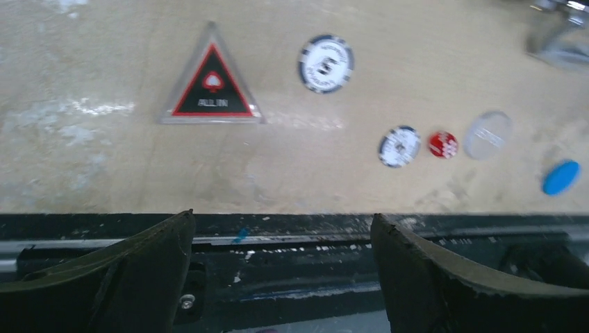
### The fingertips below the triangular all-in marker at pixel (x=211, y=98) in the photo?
yes

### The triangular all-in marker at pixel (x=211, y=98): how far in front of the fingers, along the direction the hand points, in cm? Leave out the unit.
8.1

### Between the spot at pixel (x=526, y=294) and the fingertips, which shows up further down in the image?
the spot at pixel (x=526, y=294)

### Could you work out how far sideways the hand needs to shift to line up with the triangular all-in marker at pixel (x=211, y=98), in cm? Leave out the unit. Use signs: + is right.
-4.8

